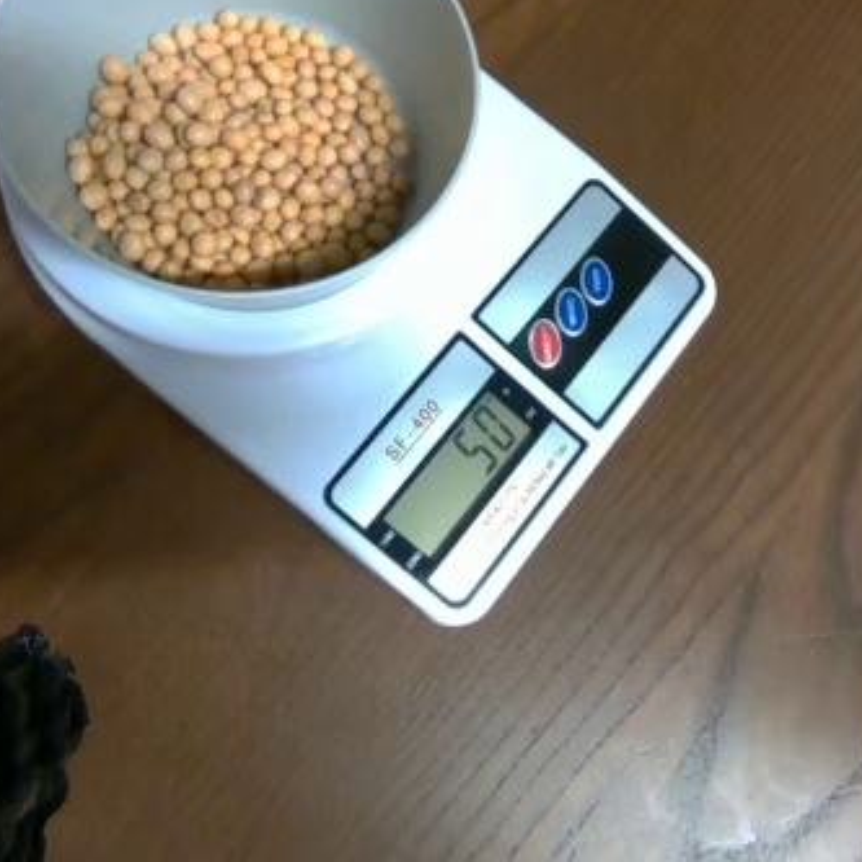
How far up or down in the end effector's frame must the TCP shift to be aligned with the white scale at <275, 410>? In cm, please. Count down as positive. 4.2
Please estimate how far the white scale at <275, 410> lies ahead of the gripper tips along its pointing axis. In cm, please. 15.4
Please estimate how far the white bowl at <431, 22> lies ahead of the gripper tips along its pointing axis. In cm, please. 18.5
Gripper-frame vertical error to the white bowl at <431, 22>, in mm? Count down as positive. -63
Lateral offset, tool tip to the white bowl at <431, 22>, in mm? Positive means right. -15
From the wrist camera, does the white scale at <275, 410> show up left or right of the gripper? left
